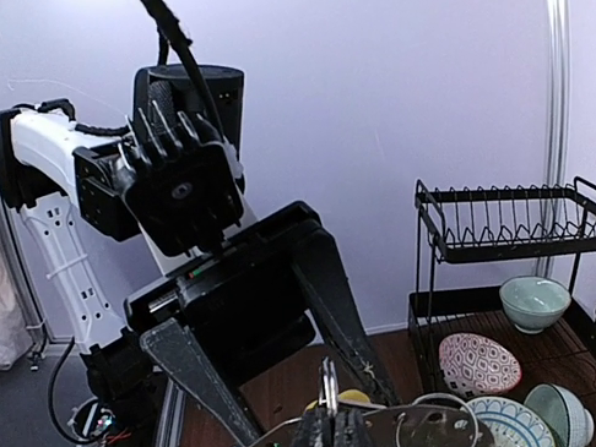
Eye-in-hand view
pixel (439, 3) to pixel (455, 266) dist (meters): 0.475
pixel (382, 263) z-depth (meters): 0.724
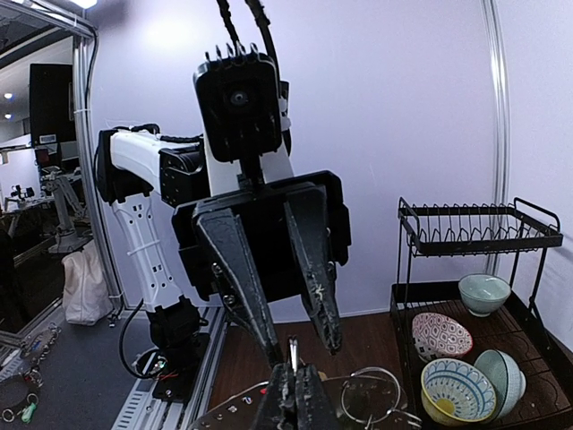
pixel (478, 330) to pixel (57, 353) dist (meters): 0.923
pixel (473, 303) z-depth (meters): 0.520
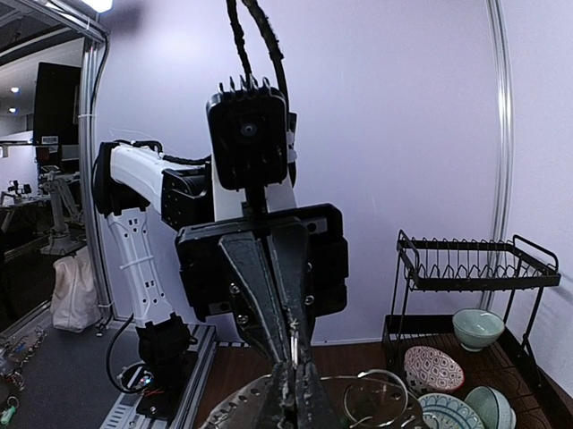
pixel (531, 177) to pixel (71, 367) dist (meters): 1.104
pixel (71, 367) z-depth (meters): 0.464
